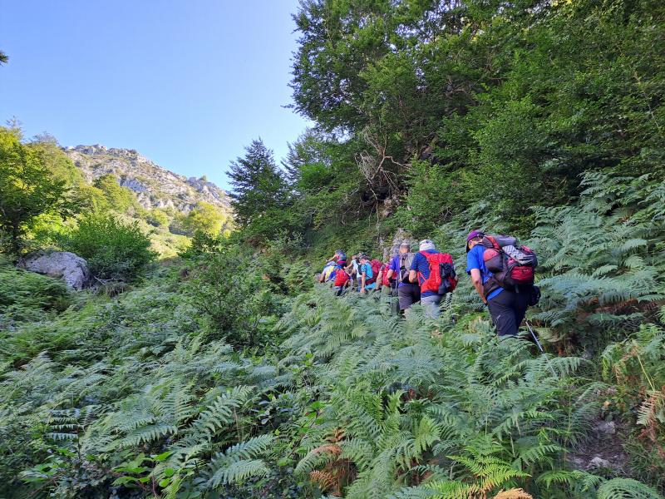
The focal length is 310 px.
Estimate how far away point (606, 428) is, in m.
2.50
